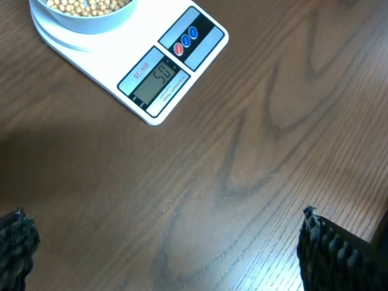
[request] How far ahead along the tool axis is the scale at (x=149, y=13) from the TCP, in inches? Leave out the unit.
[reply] 11.9
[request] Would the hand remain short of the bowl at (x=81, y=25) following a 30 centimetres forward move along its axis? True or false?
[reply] false
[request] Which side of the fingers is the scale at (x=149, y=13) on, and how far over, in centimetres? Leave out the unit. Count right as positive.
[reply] -2.5
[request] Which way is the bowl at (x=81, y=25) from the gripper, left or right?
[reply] left
